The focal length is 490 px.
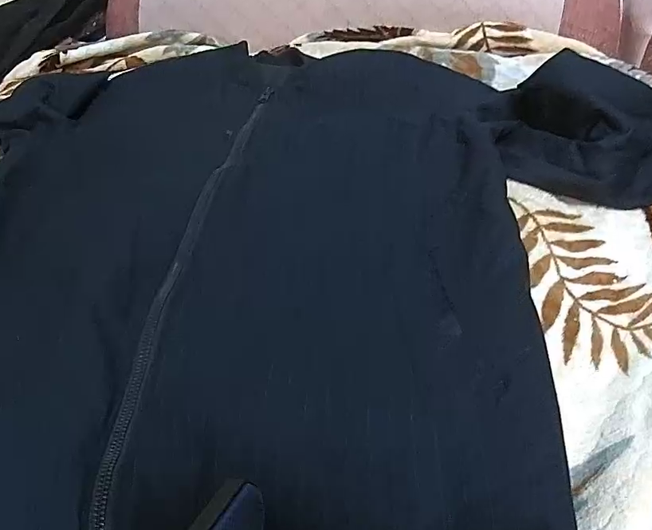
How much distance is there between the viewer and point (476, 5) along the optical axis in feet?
2.020

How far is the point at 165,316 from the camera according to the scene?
291 mm

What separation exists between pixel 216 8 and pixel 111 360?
605 millimetres

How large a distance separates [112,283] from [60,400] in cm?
8.6

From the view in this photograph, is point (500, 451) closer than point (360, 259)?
Yes

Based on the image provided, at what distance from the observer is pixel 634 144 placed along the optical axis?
1.132 feet

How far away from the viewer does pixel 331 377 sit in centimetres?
25.1

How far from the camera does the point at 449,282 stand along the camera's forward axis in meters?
0.290

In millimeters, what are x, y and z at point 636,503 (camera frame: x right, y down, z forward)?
(147, 115, 181)

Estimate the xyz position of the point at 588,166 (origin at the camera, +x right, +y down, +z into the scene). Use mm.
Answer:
(210, -88, 357)

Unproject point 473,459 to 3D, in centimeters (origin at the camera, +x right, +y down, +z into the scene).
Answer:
(6.8, 9.2, 21.1)

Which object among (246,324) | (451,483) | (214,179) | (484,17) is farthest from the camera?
(484,17)

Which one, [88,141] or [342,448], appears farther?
[88,141]

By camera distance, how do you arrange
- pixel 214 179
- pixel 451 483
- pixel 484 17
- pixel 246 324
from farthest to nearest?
pixel 484 17 → pixel 214 179 → pixel 246 324 → pixel 451 483

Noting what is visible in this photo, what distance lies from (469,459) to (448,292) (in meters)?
0.106

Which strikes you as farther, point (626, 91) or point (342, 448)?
point (626, 91)

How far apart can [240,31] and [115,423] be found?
62.1 cm

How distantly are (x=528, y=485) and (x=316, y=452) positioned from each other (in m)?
0.102

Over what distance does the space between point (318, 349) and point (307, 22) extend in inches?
22.52

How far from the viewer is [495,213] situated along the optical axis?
0.321 meters

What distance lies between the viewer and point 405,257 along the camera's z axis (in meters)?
0.308

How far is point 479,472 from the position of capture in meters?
0.205

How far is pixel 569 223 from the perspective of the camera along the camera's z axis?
33.6cm
